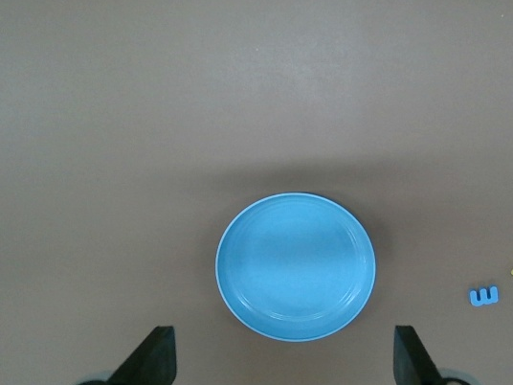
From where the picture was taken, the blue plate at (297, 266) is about 47.6 centimeters away.
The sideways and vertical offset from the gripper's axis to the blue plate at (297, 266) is 0.6 centimeters left and 5.8 centimeters down.
